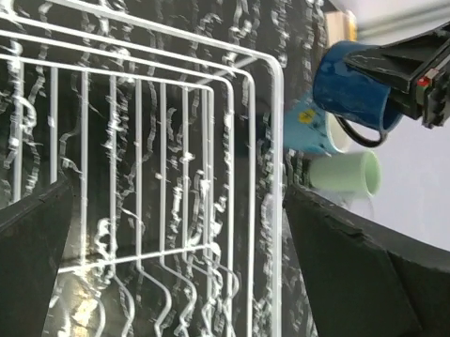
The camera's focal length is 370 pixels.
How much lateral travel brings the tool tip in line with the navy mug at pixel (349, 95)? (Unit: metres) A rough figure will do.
0.17 to the right
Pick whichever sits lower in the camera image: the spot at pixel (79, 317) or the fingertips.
the spot at pixel (79, 317)
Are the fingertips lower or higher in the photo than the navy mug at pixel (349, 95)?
lower
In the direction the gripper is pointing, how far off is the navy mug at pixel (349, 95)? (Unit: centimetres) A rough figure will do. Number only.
21
